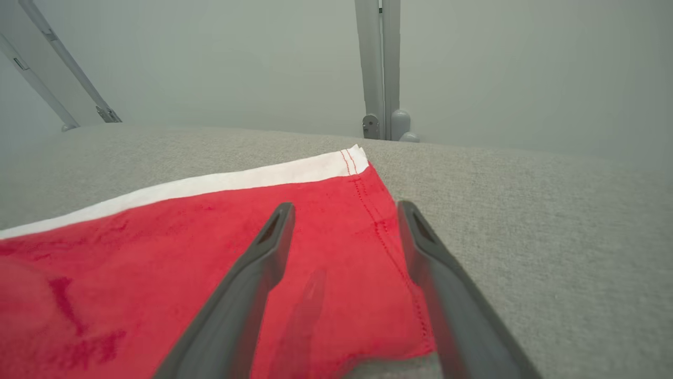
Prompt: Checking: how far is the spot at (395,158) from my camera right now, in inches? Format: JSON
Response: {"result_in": 9.9}

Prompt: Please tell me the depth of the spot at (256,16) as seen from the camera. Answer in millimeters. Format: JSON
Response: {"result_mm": 493}

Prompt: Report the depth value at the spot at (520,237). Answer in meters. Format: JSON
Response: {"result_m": 0.164}

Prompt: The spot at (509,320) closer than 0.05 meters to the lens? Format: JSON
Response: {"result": false}

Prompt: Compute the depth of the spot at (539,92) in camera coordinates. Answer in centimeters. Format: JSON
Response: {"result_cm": 42.4}

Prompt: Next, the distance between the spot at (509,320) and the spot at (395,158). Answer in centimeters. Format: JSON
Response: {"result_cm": 15.9}

